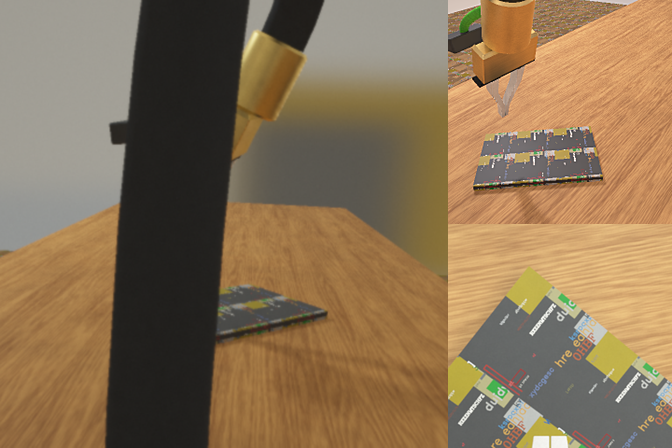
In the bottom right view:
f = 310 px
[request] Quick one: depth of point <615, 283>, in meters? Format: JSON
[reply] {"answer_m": 0.202}
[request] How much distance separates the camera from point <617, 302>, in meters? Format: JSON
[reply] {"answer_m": 0.204}
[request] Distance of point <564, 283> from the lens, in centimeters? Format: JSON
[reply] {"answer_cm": 19.8}
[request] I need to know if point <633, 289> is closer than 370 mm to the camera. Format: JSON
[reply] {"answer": true}
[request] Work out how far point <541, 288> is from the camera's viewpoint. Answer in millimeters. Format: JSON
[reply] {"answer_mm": 186}
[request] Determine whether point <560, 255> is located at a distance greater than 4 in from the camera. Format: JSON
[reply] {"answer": true}
